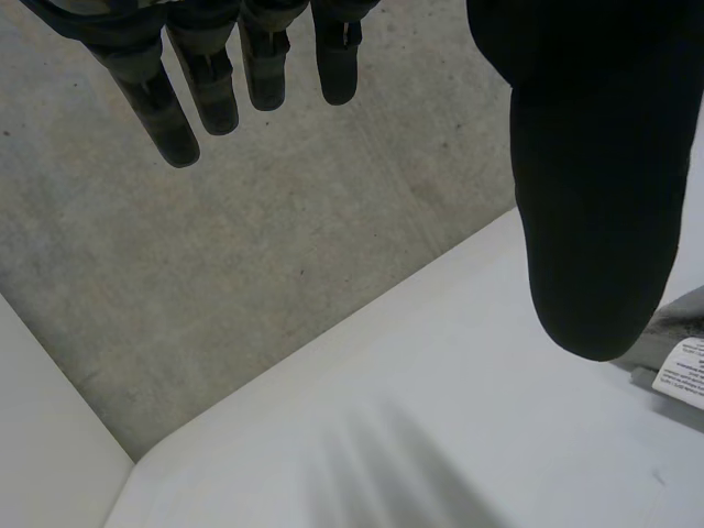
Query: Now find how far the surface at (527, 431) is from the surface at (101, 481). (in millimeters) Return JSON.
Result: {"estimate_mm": 525}
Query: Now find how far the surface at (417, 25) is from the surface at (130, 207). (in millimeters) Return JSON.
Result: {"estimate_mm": 521}
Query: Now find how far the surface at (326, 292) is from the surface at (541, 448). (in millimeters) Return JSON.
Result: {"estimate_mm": 468}
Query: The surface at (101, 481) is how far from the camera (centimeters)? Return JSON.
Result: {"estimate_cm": 53.1}
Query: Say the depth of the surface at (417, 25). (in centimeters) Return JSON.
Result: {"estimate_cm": 68.4}
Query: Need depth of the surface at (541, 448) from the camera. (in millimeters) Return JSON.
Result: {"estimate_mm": 244}
